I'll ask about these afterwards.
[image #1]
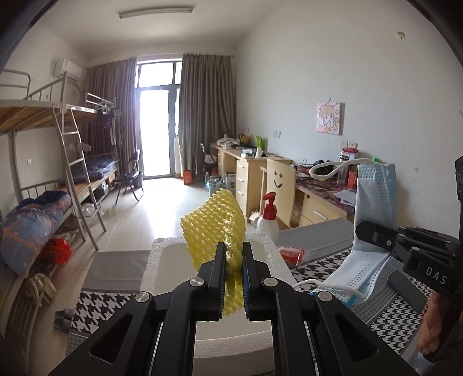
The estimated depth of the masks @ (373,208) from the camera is 12cm.
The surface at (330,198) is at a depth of 87cm.
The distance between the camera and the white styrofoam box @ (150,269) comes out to 19cm.
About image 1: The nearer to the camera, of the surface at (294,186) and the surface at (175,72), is the surface at (294,186).
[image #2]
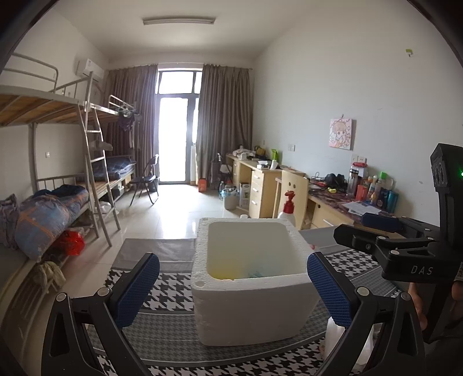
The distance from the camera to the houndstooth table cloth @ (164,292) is 33cm.
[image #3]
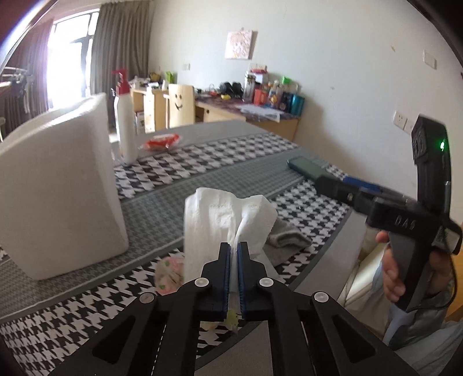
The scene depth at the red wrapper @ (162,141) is 37cm.
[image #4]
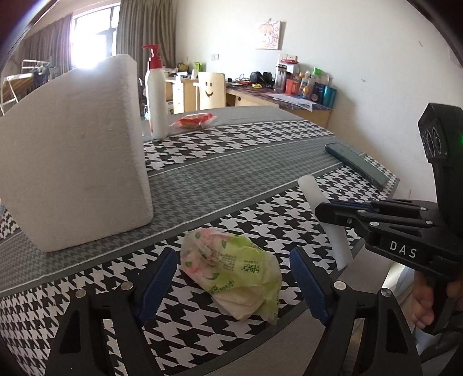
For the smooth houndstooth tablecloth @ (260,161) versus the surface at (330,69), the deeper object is the surface at (330,69).
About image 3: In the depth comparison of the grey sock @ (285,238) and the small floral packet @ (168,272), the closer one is the small floral packet.
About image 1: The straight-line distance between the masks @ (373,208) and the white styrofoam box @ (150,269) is 25cm.
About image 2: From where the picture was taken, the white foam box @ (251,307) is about 18cm away.
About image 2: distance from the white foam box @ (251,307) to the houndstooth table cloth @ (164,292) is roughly 23cm
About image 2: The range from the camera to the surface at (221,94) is 329cm.
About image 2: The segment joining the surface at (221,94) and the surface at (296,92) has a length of 189cm.
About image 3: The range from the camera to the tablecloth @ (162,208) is 24cm.
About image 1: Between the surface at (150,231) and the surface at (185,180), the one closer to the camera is the surface at (150,231).
